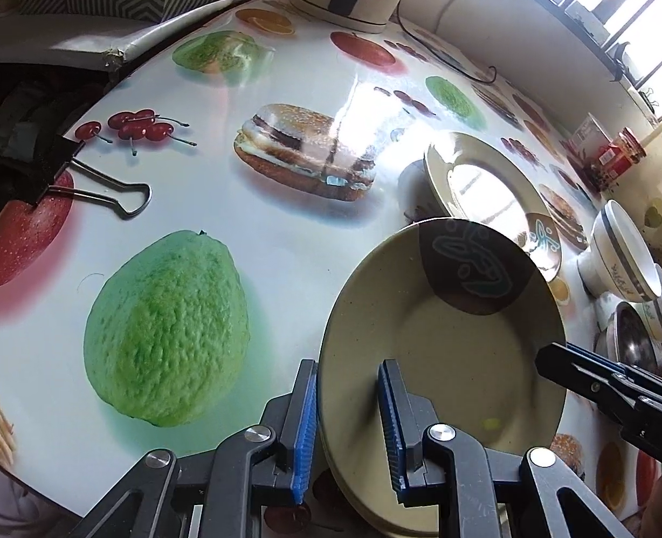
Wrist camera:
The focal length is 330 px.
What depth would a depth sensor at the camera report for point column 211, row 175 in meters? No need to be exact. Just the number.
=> 0.17
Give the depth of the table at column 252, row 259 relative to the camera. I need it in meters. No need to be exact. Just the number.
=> 0.16
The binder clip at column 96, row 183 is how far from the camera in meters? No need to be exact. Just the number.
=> 0.14
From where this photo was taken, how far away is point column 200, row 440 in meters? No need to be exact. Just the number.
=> 0.11
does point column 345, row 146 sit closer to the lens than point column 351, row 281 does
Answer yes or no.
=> No.
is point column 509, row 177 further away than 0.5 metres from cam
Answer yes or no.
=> No.
